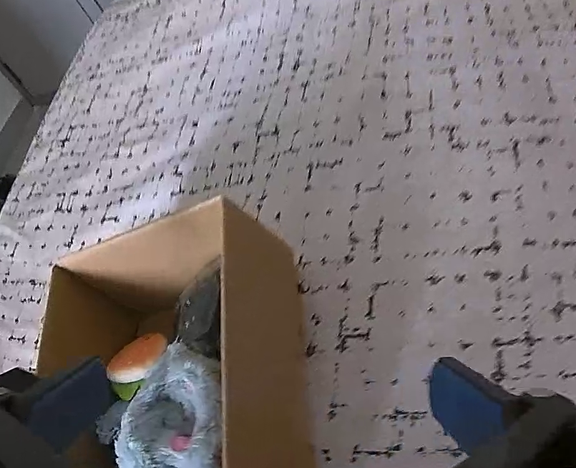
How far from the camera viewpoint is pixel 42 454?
6.6 cm

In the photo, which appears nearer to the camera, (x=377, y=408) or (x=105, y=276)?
(x=377, y=408)

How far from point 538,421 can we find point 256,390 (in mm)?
196

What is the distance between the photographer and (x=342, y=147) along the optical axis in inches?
16.61

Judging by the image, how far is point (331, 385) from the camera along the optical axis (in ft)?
1.064

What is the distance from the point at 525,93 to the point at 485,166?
0.266ft

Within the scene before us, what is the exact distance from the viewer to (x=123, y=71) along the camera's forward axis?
2.108 ft

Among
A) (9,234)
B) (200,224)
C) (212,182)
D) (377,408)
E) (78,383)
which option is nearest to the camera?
(78,383)

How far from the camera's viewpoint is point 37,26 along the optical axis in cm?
145.9

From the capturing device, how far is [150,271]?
37.0cm

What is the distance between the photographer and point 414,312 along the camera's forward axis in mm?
325

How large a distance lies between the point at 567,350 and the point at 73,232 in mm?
460

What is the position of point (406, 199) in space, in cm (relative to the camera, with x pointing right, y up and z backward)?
(8.4, 2.5, -37.3)

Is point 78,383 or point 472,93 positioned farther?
point 472,93

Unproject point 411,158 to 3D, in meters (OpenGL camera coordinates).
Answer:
(0.092, 0.056, -0.390)

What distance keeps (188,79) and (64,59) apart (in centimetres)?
123.1

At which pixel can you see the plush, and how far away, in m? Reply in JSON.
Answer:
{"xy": [168, 434], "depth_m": 0.250}

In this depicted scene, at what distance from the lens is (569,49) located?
0.390 meters
